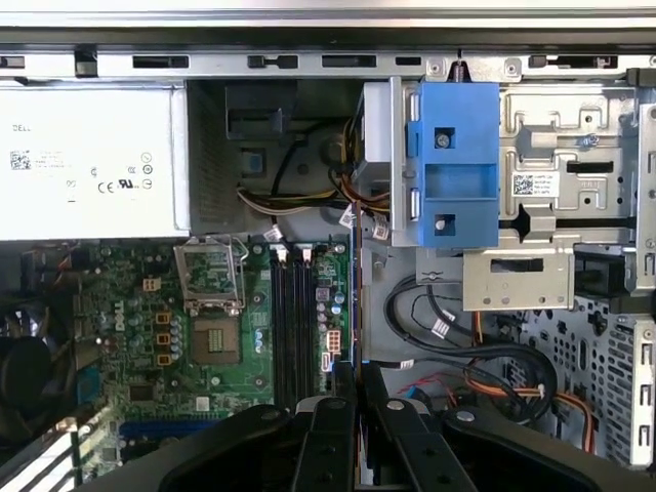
* **lens-to-point (314, 270) distance:** 355 mm.
* **sensor-to-point (380, 429) distance:** 105 mm.
* **point (49, 108) depth from viewpoint:** 205 mm.
* **depth reading for point (254, 17):** 190 mm.
